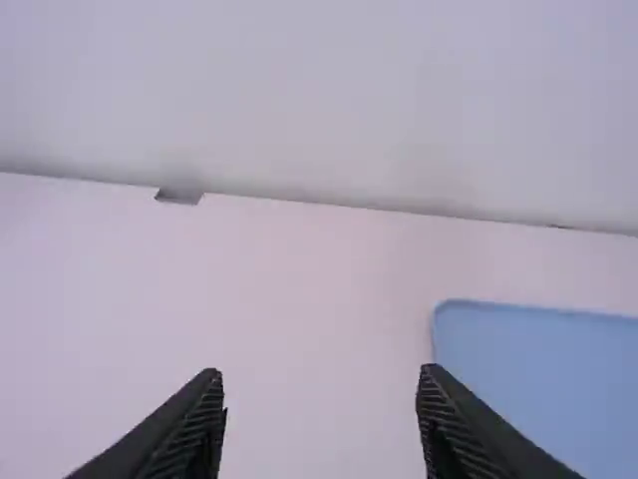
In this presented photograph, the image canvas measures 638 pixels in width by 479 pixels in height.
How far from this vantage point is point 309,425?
1.172ft

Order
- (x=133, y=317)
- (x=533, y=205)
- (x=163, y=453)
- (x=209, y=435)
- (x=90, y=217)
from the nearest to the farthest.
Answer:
1. (x=163, y=453)
2. (x=209, y=435)
3. (x=133, y=317)
4. (x=90, y=217)
5. (x=533, y=205)

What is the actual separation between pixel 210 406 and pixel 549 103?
20.80 inches

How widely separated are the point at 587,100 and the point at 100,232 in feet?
2.079

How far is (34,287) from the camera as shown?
0.444 m

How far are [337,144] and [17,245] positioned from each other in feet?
1.413

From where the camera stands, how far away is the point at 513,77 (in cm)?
45.5

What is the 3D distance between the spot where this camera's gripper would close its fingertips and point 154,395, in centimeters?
33.3

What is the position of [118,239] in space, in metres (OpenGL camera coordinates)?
(-0.262, 0.005, -0.505)

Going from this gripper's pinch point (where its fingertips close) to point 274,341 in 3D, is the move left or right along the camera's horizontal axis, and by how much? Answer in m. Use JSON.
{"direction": "left", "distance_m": 0.049}

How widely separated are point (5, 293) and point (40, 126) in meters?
0.260

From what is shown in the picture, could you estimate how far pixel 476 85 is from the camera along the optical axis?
46.5 centimetres

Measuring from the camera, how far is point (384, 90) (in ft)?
1.571

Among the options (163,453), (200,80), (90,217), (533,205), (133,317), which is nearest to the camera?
(163,453)

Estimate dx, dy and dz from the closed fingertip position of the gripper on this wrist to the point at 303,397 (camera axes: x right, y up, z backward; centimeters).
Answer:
(-1.7, -11.3, -28.0)

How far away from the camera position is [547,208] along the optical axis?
1.891ft

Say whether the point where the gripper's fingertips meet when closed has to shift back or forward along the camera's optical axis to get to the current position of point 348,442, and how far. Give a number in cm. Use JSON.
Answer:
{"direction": "forward", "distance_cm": 25.4}

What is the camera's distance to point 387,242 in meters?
0.530

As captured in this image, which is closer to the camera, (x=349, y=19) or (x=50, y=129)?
(x=349, y=19)

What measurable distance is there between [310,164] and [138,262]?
26.4 cm

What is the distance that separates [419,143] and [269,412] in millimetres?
379

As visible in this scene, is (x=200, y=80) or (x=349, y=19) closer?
(x=349, y=19)

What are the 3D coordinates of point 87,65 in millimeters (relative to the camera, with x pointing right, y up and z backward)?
(-294, 225, -488)

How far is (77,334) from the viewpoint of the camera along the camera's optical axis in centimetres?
40.6

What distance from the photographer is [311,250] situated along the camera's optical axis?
1.682ft

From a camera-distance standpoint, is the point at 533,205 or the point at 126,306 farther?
the point at 533,205

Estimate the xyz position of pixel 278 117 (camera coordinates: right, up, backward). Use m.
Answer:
(-0.055, 0.167, -0.516)
